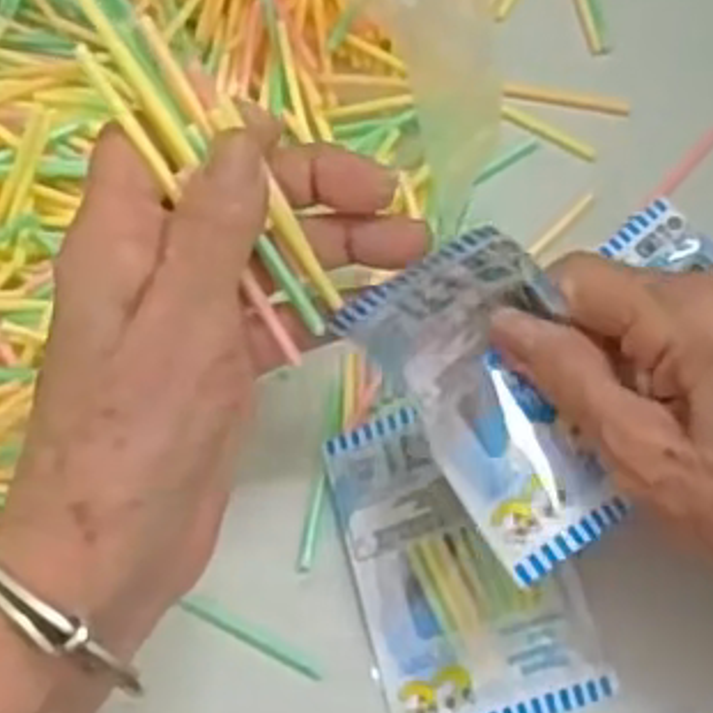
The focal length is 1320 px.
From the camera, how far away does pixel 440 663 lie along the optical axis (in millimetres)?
402

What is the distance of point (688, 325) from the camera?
326 mm

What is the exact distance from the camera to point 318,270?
367 mm

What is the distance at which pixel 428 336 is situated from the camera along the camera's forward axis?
0.384 m

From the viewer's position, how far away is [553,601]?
15.84 inches

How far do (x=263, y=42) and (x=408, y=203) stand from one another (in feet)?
0.302

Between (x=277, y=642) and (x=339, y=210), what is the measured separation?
139 mm

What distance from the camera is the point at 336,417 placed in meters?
0.446

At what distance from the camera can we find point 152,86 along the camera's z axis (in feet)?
1.123

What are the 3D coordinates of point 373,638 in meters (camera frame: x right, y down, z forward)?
(0.006, 0.086, 0.410)

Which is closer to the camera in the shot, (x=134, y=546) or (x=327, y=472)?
(x=134, y=546)

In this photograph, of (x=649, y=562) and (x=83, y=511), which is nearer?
(x=83, y=511)

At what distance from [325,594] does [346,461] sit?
0.139ft

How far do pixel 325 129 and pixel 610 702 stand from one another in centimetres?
22.3

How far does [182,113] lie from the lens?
346mm

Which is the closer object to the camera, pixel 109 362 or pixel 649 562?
pixel 109 362

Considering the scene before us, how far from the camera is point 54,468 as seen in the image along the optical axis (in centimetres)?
30.2

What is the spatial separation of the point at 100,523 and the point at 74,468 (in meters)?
0.013

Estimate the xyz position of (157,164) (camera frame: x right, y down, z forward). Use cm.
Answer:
(-5.1, -5.0, 34.7)

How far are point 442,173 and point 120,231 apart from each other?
164 mm

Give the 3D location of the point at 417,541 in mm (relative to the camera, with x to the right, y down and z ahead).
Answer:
(20, 58, 418)
